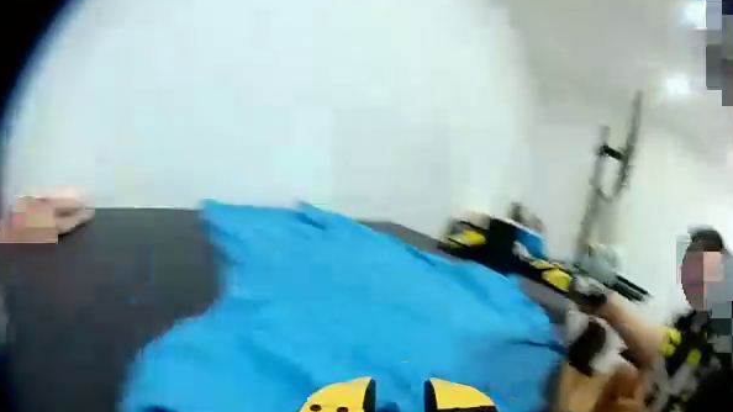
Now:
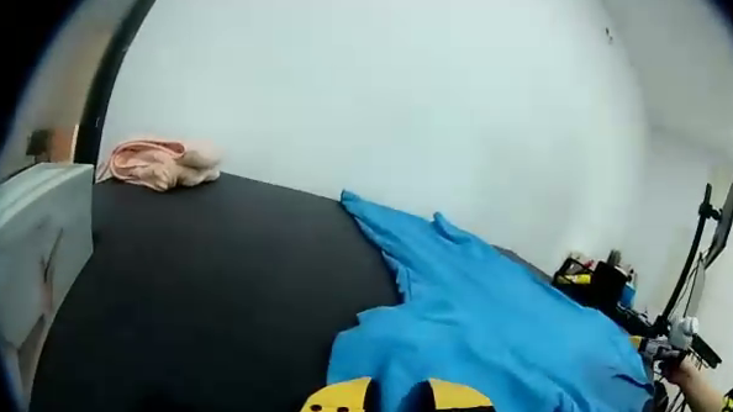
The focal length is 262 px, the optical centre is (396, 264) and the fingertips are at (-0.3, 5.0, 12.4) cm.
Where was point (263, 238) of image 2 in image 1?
[117, 269]
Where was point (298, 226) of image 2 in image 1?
[148, 248]
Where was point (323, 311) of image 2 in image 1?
[151, 327]
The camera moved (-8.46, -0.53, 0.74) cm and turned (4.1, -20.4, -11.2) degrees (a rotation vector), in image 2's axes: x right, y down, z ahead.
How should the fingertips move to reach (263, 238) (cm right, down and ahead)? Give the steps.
In image 1: (117, 269)
Lens distortion: too large to triangulate
Estimated depth ≈ 24.1 cm
Right of the camera ≈ -13.6 cm
Down from the camera ≈ -2.6 cm
From the fingertips = (right, down, depth) − fingertips = (-13.6, -2.6, 24.1) − (-0.3, 5.0, 12.4) = (-13.3, -7.6, 11.7) cm
Between the fingers? no
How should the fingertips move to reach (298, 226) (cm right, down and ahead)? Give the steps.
In image 1: (148, 248)
Lens distortion: too large to triangulate
Estimated depth ≈ 31.6 cm
Right of the camera ≈ -12.7 cm
Down from the camera ≈ -4.9 cm
From the fingertips = (right, down, depth) − fingertips = (-12.7, -4.9, 31.6) − (-0.3, 5.0, 12.4) = (-12.4, -9.9, 19.2) cm
Between the fingers? no
